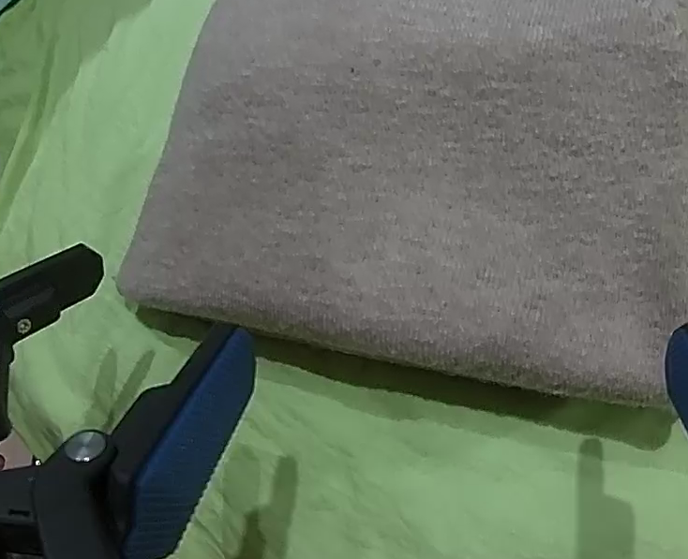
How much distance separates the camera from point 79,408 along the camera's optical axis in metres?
0.272

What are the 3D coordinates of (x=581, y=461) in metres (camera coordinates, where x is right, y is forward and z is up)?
(0.073, 0.168, -0.061)

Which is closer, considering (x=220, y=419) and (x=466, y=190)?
(x=220, y=419)

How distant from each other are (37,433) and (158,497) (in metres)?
0.271

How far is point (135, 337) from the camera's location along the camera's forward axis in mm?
268

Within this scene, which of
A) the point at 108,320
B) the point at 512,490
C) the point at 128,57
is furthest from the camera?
the point at 128,57

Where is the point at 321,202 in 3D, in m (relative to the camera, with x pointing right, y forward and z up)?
(-0.008, 0.200, 0.026)

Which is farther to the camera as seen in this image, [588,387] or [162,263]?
[162,263]

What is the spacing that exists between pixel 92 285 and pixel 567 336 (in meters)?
0.156

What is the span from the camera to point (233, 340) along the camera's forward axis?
0.120 meters

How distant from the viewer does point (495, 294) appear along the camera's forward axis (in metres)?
0.167

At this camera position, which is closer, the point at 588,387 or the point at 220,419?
the point at 220,419

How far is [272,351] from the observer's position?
229 millimetres

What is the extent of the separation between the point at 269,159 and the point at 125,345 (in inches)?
4.94

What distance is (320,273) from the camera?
0.193m

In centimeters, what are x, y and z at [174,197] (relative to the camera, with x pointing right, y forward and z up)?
(-7.4, 24.1, 3.3)

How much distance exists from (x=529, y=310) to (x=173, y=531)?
11.6 centimetres

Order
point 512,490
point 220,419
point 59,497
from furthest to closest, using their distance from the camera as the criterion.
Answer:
point 512,490, point 220,419, point 59,497

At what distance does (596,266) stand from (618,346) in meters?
0.026

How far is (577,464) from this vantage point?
168 millimetres

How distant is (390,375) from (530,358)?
0.060 m

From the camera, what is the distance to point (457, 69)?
18.4cm

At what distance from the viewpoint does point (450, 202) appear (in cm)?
18.0
